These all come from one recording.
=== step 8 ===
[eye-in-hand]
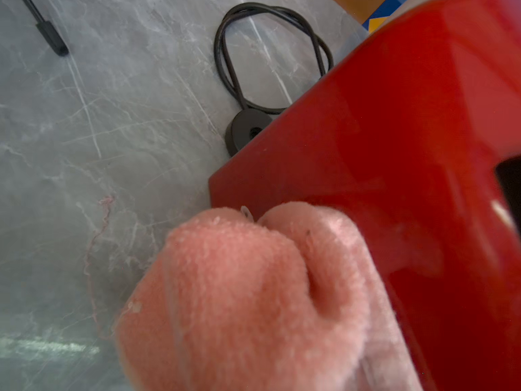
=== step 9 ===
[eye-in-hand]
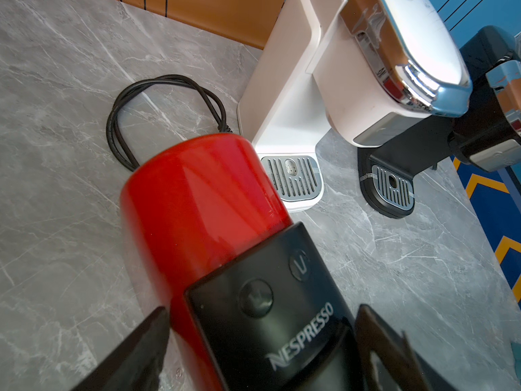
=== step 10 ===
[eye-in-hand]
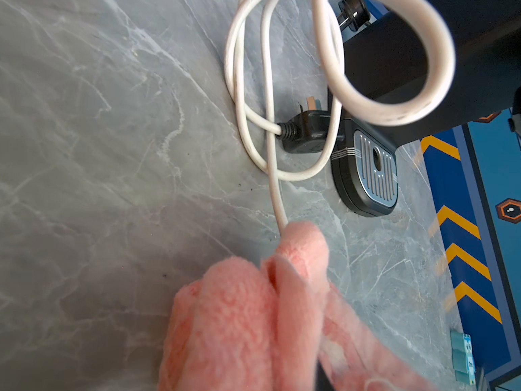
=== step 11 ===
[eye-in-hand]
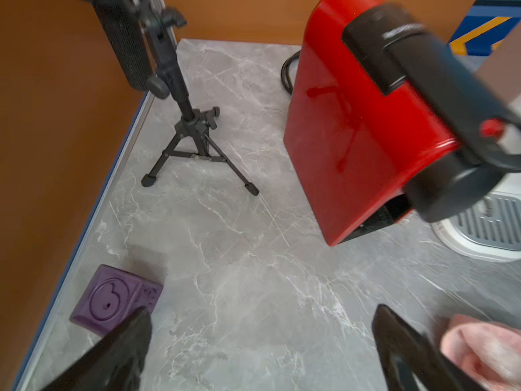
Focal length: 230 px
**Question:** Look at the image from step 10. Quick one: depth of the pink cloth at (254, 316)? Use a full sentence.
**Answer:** The pink cloth at (254, 316) sits 0.068m from the camera.

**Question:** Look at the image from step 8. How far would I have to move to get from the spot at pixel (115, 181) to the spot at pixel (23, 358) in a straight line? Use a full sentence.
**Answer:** The distance separating the spot at pixel (115, 181) and the spot at pixel (23, 358) is roughly 0.112m.

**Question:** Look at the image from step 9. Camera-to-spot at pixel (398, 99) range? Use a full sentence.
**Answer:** The spot at pixel (398, 99) is at a depth of 0.164m.

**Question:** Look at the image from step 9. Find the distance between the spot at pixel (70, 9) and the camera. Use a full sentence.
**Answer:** From the lens, the spot at pixel (70, 9) is about 0.329m away.

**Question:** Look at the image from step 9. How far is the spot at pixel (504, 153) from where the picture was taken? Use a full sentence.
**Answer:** In camera coordinates, the spot at pixel (504, 153) has a depth of 0.272m.

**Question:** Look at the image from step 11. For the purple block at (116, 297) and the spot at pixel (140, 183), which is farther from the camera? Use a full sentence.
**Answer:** Of the purple block at (116, 297) and the spot at pixel (140, 183), the more remote from the camera is the spot at pixel (140, 183).

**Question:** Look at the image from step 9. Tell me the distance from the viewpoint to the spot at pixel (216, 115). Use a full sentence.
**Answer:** The photo places the spot at pixel (216, 115) at a depth of 0.323m.

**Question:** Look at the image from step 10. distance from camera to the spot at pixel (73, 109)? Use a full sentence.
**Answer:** Looking through the camera, the spot at pixel (73, 109) is about 0.109m away.

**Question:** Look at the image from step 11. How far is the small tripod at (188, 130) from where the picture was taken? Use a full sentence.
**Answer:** The depth at the small tripod at (188, 130) is 0.287m.

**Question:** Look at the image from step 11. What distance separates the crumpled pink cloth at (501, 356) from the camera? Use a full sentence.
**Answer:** The photo places the crumpled pink cloth at (501, 356) at a depth of 0.248m.

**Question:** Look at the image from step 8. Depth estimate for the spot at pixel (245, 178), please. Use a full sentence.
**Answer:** The distance from the camera to the spot at pixel (245, 178) is 0.160m.

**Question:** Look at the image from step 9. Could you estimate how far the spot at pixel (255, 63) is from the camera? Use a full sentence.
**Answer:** The z-distance from the camera to the spot at pixel (255, 63) is 0.442m.

